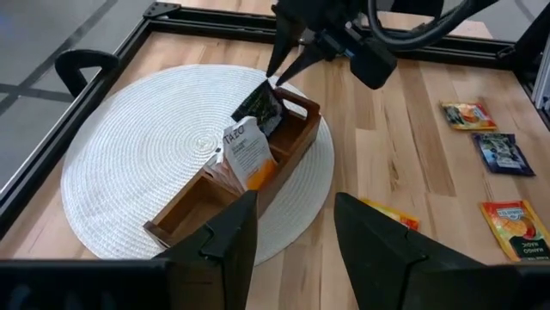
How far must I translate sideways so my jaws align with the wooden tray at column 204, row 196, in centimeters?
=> left by 9.9 centimeters
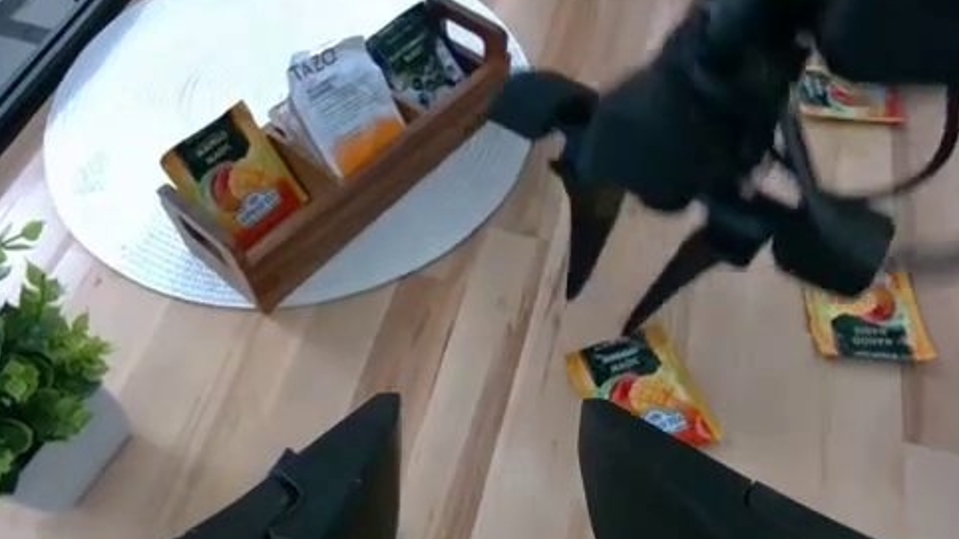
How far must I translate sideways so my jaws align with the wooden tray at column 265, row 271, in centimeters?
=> left by 11.7 centimeters
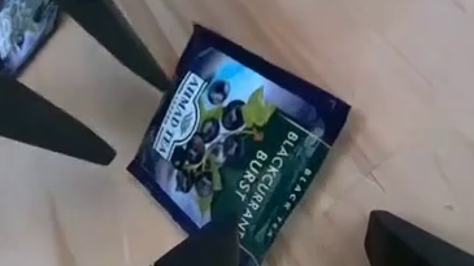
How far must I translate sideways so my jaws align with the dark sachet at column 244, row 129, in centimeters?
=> left by 1.8 centimeters
